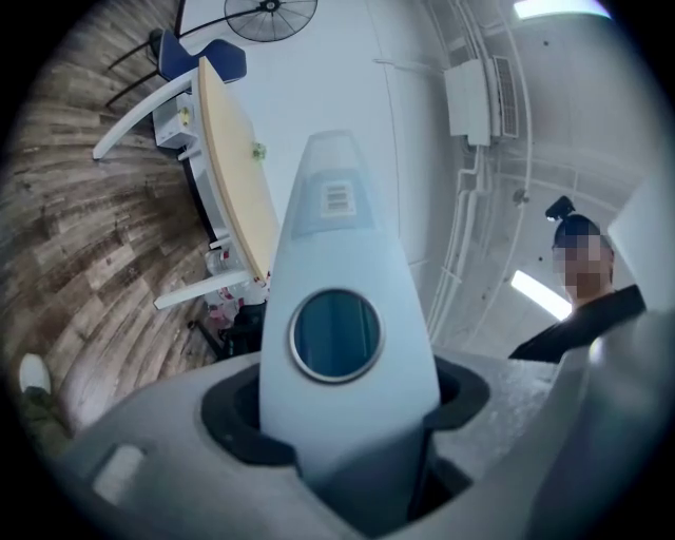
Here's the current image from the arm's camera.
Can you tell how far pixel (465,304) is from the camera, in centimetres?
255.4 cm
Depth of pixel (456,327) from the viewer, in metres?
2.887 m
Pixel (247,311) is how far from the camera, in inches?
40.0 in
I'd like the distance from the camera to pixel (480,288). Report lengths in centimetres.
237.9 cm
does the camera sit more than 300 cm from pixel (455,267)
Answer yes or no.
no
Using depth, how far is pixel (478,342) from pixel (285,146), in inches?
179.2 in
